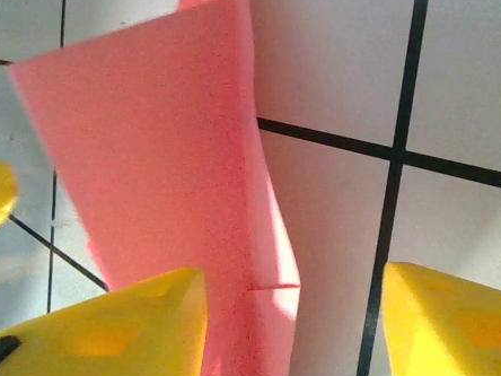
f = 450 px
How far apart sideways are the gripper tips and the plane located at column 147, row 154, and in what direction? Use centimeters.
left: 4.2 centimeters
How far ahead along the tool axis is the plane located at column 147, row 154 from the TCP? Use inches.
around 1.8 inches
